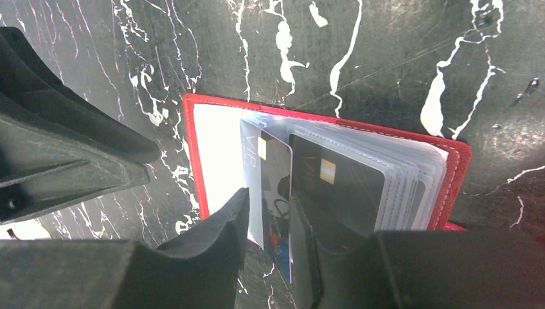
Q: Measure the sideways offset of the dark card at pixel 339,183 from the jaws. Use centimeters. Use signs: + is right.
A: 3.5
